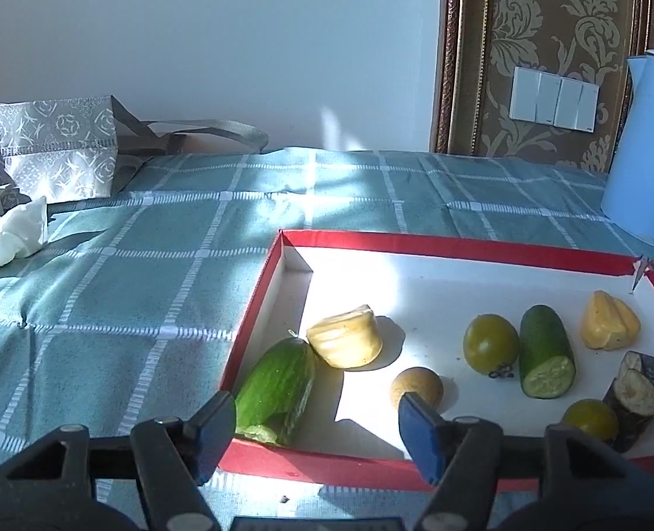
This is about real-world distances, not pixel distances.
The direct distance between the point at <131, 217> and the point at <281, 407> works out to 309mm.
Of the point at <331, 471> and the point at <131, 217>, nearest the camera position is the point at <331, 471>.
Comparing the point at <9, 423> with the point at <354, 16>, the object at greater depth is the point at <354, 16>.
A string stretched from the point at <9, 423> to the point at <354, 16> would measure 679mm.
The point at <474, 268> has a depth from the camera of 321mm.
The actual distance between the point at <6, 521> and the point at <331, 471> is close to 147mm.
